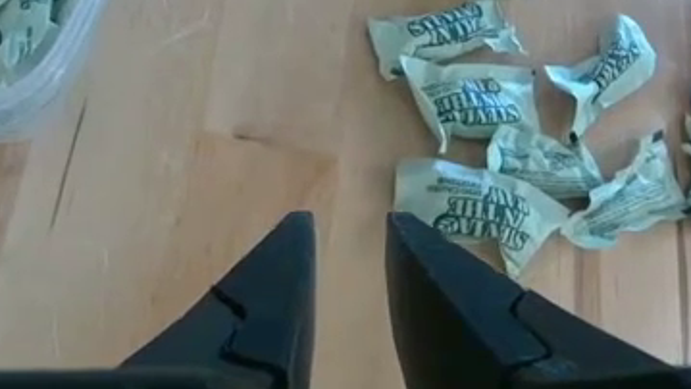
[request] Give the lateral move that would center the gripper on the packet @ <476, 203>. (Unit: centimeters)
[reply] 4.2 right
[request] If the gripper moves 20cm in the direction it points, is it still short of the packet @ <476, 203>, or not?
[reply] no
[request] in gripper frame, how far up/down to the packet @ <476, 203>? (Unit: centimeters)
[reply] 2.9 down
